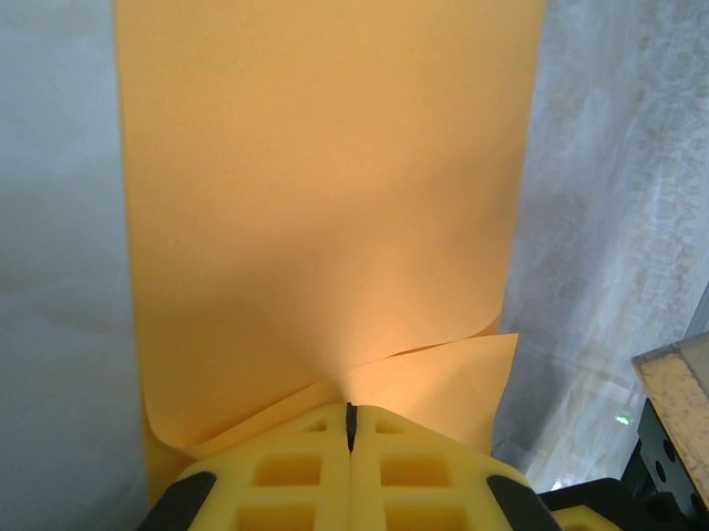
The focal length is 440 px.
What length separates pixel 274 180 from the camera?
0.07 meters

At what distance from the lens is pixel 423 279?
105 mm

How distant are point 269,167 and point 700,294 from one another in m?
0.52

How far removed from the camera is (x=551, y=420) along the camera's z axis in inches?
7.62

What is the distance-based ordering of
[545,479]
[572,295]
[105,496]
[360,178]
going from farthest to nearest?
[545,479], [572,295], [360,178], [105,496]

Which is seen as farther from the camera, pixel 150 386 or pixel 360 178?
pixel 360 178

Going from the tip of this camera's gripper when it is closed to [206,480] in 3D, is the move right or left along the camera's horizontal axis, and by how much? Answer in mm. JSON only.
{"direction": "left", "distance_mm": 21}

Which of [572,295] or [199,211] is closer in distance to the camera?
[199,211]

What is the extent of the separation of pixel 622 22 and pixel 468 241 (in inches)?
4.78

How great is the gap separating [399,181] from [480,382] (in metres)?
0.07

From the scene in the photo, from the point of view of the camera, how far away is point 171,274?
6.4cm

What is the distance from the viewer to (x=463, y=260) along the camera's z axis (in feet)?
0.38

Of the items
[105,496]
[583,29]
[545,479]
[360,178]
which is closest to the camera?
[105,496]

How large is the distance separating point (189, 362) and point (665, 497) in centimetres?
14.0

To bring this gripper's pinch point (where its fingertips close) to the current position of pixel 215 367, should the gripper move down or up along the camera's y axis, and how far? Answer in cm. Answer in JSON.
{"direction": "up", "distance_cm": 1.8}

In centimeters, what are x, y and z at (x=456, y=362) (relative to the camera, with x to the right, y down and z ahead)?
(3.1, 2.6, 12.2)

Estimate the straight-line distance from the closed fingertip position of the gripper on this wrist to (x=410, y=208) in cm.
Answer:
5.0

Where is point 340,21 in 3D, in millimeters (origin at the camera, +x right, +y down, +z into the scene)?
(-1, -43, 74)

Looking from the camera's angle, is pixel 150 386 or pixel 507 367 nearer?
pixel 150 386

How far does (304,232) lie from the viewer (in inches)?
3.09

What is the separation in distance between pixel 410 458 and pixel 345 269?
0.04 metres

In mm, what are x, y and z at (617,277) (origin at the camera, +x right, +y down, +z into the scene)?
(139, 4, 222)

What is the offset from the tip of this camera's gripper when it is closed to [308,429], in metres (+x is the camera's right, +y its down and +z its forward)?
(-0.008, -0.005, -0.014)

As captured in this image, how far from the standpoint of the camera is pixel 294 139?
0.240 feet

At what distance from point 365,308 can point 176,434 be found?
4.3 cm

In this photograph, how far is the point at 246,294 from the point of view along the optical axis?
7.3 centimetres

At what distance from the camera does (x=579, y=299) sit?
18.9 centimetres
